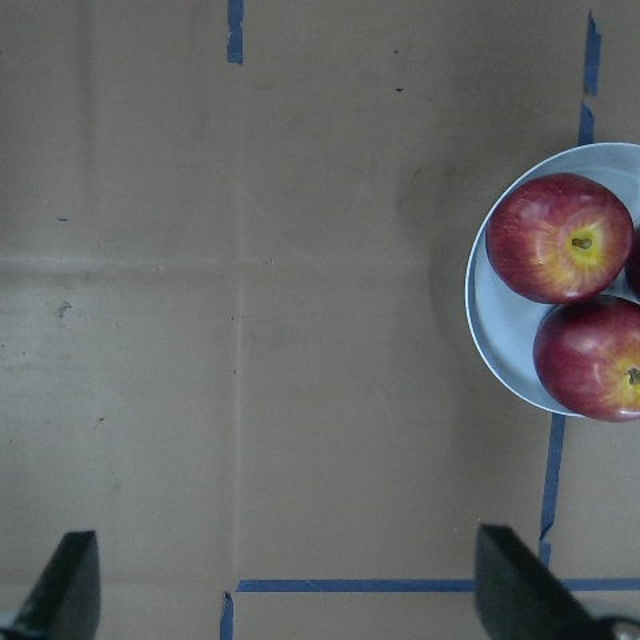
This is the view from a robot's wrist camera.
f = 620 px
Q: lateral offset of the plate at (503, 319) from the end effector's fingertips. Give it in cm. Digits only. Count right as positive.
+16.8
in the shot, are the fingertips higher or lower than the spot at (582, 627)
higher
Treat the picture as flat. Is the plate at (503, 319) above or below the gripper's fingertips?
above
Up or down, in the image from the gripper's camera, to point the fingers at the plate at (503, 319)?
up
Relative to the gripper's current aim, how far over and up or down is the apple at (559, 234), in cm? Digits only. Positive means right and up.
(+17.1, +8.9)
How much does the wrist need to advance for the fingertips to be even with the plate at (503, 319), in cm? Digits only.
26.4
